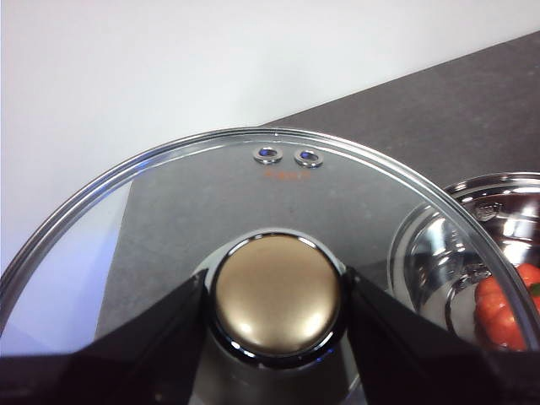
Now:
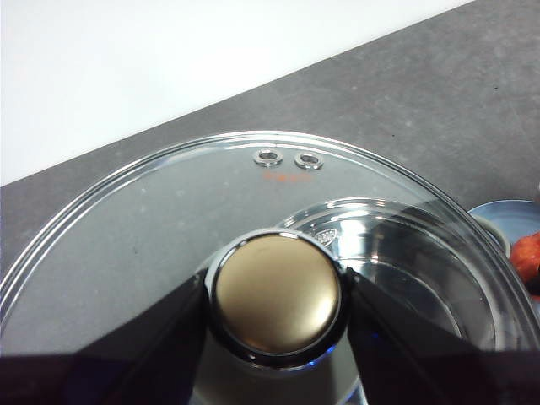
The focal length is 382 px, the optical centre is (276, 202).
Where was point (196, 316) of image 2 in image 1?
on the gripper
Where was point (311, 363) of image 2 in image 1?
moved
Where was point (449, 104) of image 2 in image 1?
out of view
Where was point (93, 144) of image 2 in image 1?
[263, 118]
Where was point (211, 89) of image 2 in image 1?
[373, 71]
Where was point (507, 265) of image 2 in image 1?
out of view
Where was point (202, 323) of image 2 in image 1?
on the gripper
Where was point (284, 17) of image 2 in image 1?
[460, 0]
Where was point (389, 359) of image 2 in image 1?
on the gripper
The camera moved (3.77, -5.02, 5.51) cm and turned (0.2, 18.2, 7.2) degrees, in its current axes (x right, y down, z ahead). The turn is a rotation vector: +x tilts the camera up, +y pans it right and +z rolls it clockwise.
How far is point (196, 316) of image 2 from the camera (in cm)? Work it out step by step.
Same point in image 1: it moves with the camera, so can't triangulate
Depth by eye ≈ 10.6 cm
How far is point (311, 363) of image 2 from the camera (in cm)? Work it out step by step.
Same point in image 1: it moved, so can't triangulate
Depth by eye ≈ 10.1 cm
